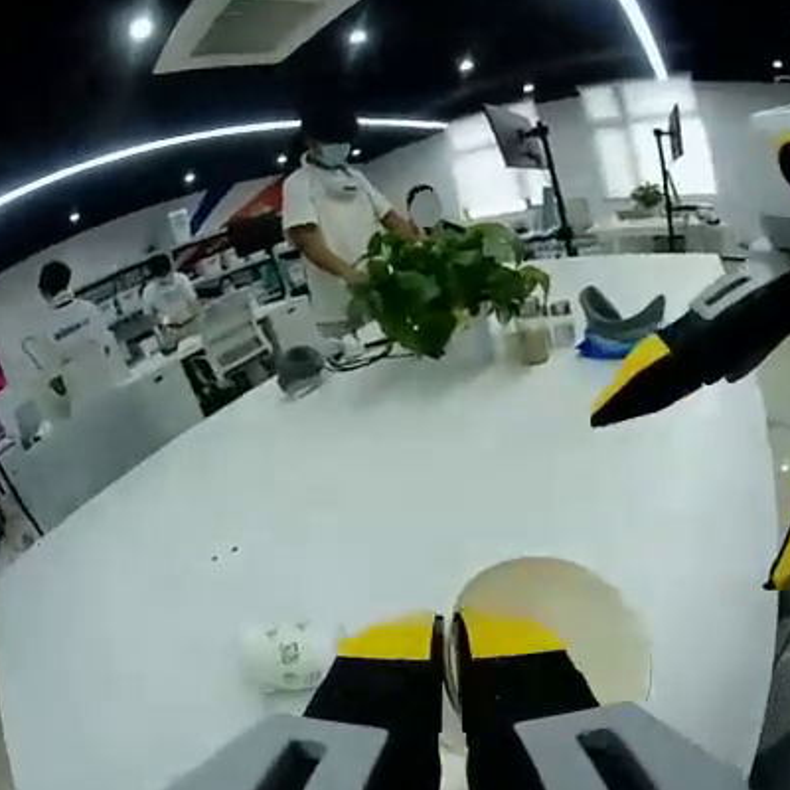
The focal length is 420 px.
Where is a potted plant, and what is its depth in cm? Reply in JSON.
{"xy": [443, 291], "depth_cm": 72.4}
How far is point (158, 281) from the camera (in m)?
3.282
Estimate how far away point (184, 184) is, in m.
4.177
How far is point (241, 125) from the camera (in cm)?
307.4
